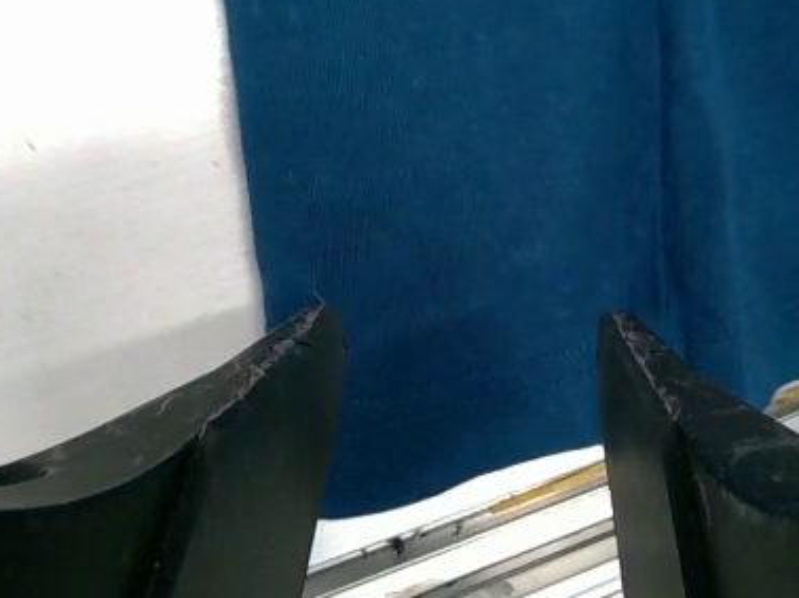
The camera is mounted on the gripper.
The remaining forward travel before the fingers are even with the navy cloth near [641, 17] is 7.1 cm.
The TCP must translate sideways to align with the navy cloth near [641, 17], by 3.7 cm right.
